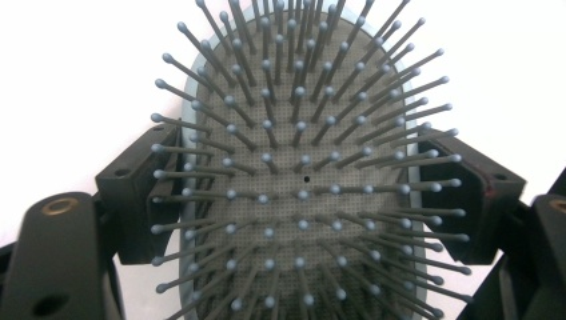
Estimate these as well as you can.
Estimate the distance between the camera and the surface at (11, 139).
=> Maybe 15.1 cm.
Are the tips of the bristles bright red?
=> No, the tips of the bristles are pale blue-grey.
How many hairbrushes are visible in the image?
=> One hairbrush.
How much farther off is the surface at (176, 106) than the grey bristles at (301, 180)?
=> Roughly 6.5 cm farther from the camera.
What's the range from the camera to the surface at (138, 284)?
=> Roughly 14.4 cm.
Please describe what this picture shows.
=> The picture shows a close view of a hairbrush head with dark bristles and rounded tips, positioned between black gripper parts against a white background.
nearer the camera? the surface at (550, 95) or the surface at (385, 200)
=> The closer one is the surface at (385, 200).
